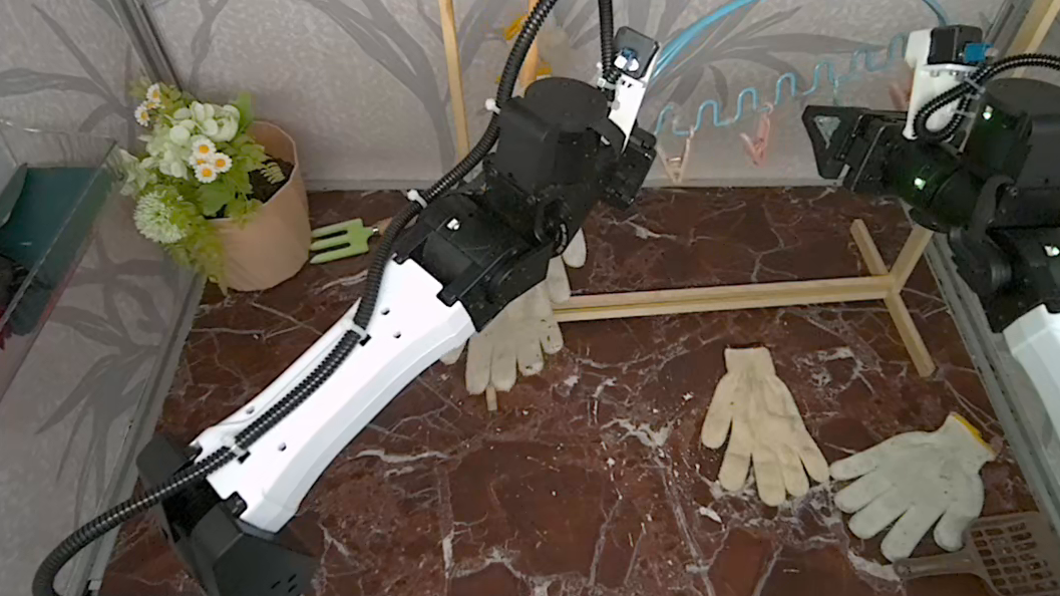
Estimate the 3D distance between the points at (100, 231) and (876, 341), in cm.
98.7
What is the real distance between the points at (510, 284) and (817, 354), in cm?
68.2
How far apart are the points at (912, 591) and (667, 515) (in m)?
0.28
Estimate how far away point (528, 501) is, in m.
0.90
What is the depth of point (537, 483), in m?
0.91
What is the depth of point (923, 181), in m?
0.59
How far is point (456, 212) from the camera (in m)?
0.50
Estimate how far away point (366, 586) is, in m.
0.83
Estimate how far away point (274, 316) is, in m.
1.07
